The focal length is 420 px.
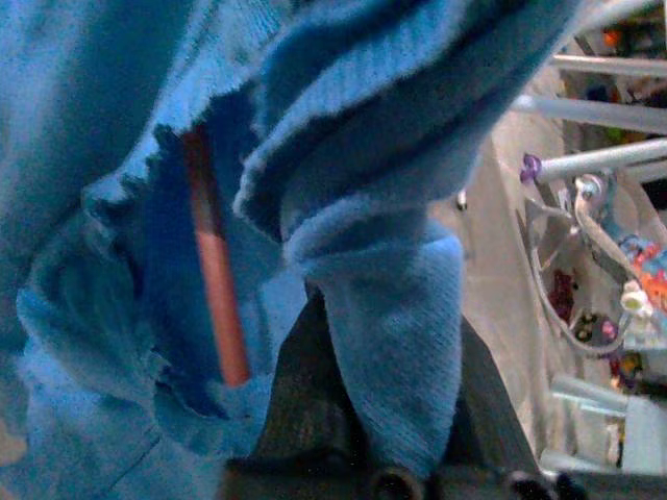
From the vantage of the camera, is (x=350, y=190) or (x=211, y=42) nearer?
(x=350, y=190)

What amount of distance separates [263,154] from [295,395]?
0.036 m

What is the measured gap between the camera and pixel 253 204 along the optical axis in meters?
0.070

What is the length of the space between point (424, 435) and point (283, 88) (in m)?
0.053

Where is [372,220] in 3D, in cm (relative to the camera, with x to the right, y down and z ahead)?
(0.5, -0.4, 5.7)

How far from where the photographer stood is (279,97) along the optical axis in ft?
0.202

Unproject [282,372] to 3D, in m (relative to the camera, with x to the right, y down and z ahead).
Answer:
(-0.008, 0.019, 0.065)

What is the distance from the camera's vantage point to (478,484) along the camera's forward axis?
0.052 metres

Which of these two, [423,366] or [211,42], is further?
[211,42]

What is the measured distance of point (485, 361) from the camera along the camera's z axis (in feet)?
0.211

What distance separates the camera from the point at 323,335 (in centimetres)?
6.9

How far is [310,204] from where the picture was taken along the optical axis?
6.2 centimetres

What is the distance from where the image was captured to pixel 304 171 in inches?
2.47

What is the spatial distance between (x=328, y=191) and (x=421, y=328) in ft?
0.076

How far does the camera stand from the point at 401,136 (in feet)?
0.188
